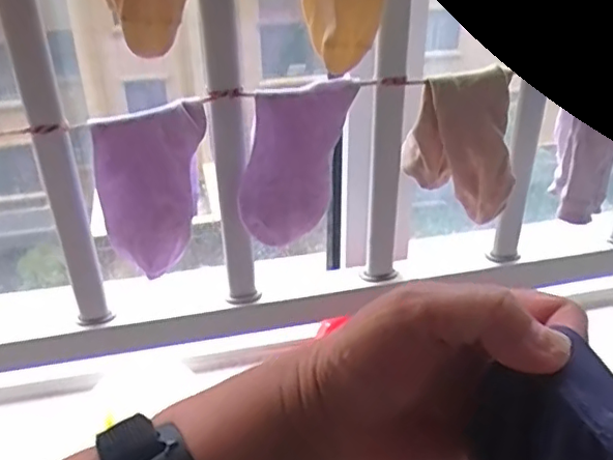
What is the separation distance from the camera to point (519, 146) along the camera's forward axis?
0.535 meters

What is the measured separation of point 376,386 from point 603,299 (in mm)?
648

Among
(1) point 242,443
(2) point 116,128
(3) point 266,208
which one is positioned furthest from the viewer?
(3) point 266,208

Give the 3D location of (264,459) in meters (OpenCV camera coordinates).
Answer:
(-0.016, 0.086, 0.237)

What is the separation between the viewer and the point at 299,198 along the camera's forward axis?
496 mm

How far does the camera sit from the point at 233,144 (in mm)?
468

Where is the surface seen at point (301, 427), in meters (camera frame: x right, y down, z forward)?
(-0.002, 0.076, 0.243)

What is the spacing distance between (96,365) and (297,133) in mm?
354

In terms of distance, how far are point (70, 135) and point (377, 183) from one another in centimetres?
24.1

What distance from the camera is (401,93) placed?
1.592 feet

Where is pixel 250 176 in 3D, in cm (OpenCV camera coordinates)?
(-4.3, -4.0, 47.9)

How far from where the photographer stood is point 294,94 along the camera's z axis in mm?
451

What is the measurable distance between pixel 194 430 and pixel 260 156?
0.867 feet

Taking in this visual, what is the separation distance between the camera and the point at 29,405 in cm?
64.9

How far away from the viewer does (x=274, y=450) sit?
23.9 centimetres

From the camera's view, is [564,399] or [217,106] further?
[217,106]

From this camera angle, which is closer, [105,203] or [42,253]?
[105,203]

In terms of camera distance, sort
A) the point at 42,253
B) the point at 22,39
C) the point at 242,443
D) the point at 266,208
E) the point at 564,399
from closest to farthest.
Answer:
the point at 564,399 < the point at 242,443 < the point at 22,39 < the point at 266,208 < the point at 42,253

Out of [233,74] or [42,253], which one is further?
[42,253]

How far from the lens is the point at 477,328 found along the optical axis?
0.721 ft

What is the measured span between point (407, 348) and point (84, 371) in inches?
20.03

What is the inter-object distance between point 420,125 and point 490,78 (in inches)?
2.48

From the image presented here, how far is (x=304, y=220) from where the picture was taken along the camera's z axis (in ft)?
1.628
